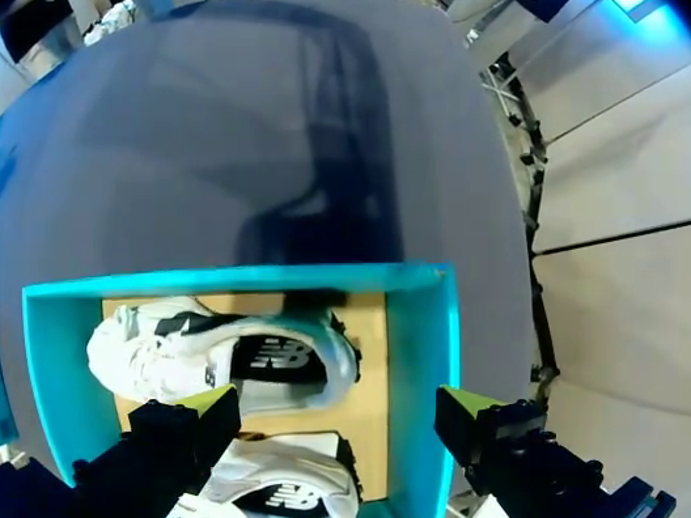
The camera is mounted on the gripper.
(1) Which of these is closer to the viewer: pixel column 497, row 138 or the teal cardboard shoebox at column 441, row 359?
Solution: teal cardboard shoebox at column 441, row 359
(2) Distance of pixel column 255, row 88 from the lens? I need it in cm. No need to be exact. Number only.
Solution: 33
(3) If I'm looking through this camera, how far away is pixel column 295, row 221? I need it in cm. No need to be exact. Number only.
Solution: 31
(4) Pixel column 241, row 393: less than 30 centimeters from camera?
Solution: Yes
